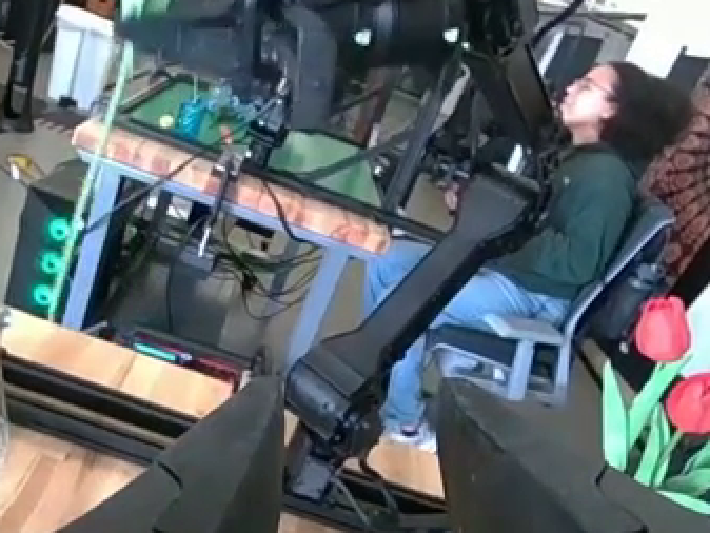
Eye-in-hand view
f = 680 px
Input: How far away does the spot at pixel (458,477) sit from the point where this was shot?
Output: 93 millimeters
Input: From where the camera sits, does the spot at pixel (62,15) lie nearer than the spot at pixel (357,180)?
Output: no
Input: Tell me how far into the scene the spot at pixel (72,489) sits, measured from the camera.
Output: 559 millimeters
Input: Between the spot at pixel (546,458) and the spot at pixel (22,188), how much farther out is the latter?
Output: 3186 millimeters
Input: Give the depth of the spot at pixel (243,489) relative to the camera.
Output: 67 millimeters
